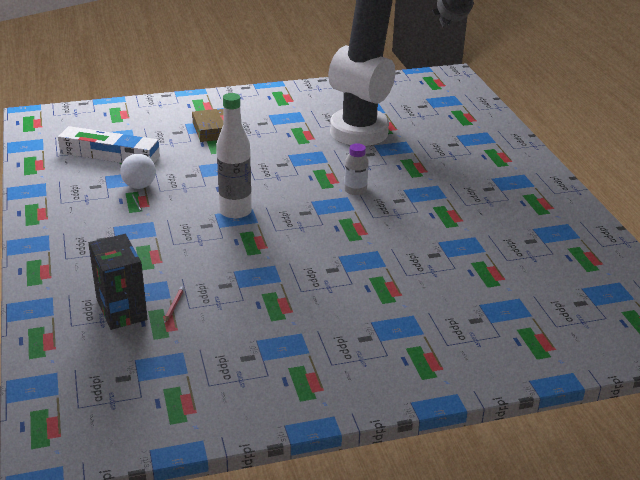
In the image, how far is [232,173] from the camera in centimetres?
166.9

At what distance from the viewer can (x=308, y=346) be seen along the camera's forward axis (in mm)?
1432

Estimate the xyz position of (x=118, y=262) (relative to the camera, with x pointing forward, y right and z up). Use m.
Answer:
(1.409, -0.303, -0.034)

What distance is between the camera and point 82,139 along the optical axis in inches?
73.93

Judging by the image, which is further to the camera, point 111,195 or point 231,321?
point 111,195

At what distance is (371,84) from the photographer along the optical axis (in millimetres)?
1874

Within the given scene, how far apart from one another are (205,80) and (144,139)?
225.8cm

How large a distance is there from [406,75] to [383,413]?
114.4 cm

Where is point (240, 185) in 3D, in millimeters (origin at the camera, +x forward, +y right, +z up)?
(1687, -143, 98)

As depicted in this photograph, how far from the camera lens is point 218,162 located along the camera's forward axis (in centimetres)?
167.4

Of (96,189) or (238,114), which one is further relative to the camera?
(96,189)

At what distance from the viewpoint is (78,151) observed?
1894mm

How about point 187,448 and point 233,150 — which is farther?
point 233,150

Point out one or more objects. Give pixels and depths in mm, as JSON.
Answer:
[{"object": "bottle", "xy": [356, 170], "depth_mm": 1768}]

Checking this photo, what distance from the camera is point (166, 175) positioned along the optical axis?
1845 millimetres

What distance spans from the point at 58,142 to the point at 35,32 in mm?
2839

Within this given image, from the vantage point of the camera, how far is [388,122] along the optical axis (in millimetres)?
1982

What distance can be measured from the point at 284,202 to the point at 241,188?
112mm
